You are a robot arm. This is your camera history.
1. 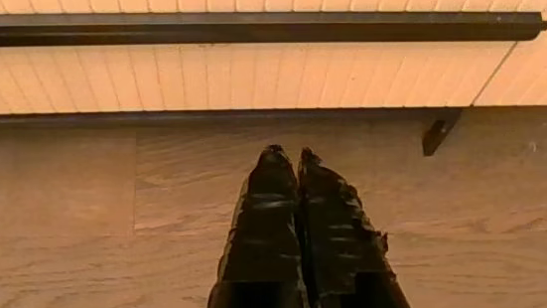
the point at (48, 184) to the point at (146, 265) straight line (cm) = 14.7
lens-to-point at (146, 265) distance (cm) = 64.6
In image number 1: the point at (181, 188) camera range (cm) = 68.6
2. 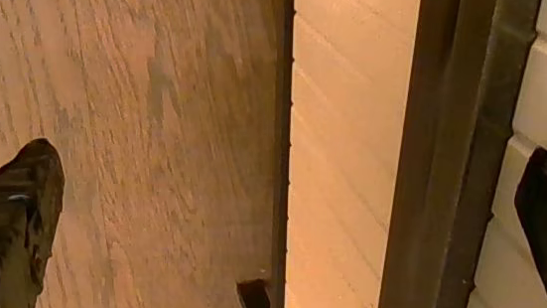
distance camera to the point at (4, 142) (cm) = 38.8
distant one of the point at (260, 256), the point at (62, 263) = point at (260, 256)
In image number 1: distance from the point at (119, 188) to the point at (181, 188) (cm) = 6.7
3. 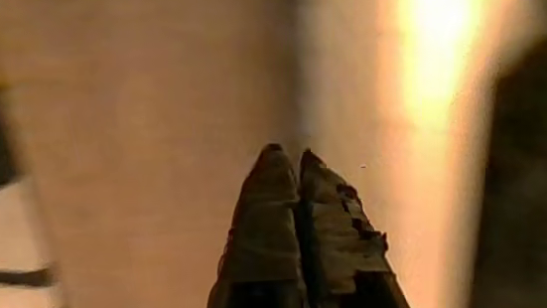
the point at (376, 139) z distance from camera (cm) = 58.4
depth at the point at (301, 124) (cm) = 58.4
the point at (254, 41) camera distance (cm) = 55.3
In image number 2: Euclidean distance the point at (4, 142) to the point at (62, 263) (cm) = 9.9
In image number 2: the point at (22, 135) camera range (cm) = 39.0
